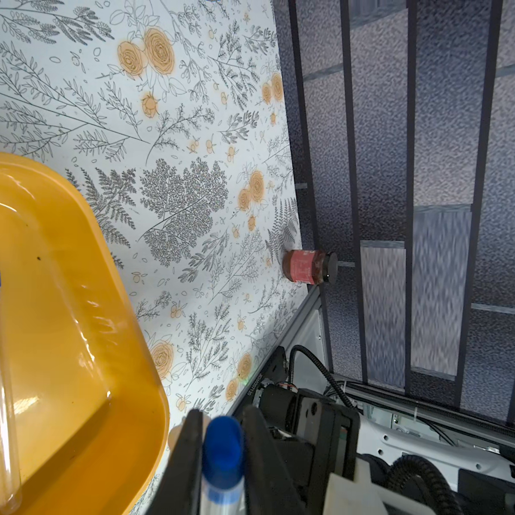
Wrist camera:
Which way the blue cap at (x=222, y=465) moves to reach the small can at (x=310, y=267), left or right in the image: right.
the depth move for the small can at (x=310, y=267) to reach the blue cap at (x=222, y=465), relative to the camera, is closer
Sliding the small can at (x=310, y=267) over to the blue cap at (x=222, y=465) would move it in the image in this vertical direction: down.
